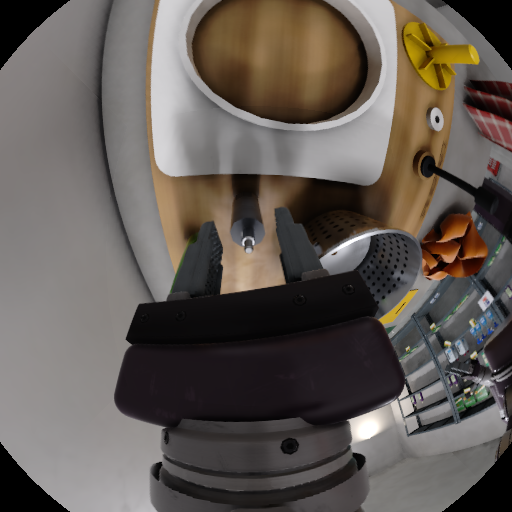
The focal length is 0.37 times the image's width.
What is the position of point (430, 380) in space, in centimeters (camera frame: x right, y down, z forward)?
(308.0, 219.7, 181.2)

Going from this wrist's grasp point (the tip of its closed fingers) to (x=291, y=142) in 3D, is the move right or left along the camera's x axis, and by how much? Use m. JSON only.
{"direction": "right", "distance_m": 0.038}

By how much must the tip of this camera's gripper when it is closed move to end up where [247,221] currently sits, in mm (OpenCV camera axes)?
(1, -4, -10)

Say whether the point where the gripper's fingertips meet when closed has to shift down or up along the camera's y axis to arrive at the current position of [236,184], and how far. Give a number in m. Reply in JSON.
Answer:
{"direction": "up", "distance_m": 0.050}

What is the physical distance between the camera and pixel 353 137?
0.137 m

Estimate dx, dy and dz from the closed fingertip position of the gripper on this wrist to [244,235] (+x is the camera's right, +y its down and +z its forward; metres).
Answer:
(-0.001, 0.007, -0.014)

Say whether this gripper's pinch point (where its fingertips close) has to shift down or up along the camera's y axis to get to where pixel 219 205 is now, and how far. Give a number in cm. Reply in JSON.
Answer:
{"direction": "up", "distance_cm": 3.2}

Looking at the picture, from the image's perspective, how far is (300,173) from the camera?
0.526 ft

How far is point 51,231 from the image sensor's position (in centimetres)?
9.1

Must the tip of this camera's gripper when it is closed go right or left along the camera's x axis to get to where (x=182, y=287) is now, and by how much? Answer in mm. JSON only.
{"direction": "left", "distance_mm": 30}

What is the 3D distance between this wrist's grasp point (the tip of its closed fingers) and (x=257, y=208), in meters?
0.024

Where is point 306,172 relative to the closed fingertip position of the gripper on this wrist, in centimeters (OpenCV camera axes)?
(5.4, -5.5, 0.8)

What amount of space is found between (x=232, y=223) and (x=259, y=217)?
0.022 m

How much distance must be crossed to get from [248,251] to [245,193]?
78 mm

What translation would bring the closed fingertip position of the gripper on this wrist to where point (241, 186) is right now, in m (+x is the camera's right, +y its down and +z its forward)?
(-0.007, -0.048, 0.031)

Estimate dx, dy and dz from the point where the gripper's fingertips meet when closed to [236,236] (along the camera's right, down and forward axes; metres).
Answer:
(-0.008, 0.006, -0.002)

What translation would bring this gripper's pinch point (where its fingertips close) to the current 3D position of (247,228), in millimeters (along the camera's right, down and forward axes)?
(1, 1, -8)

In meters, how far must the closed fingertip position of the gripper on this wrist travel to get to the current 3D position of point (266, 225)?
0.066

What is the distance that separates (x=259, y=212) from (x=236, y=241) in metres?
0.032

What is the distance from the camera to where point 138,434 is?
150mm
